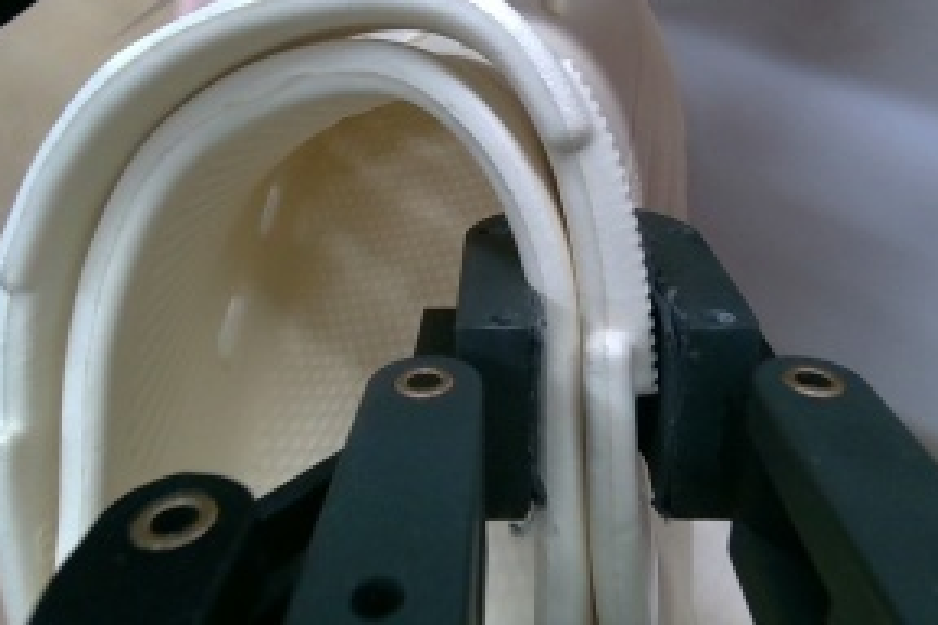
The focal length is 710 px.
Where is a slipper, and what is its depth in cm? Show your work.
Pixel: (379, 99)
Opposite edges: (1, 247), (639, 247)
Size in the image = 639 − 1 = 638 px
Real size ≈ 8.2 cm
Distance = focal length × real size ÷ size in the image = 710 × 8.2 ÷ 638 = 9.1 cm
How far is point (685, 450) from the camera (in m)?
0.077
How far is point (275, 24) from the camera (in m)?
0.088
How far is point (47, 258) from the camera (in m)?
0.094
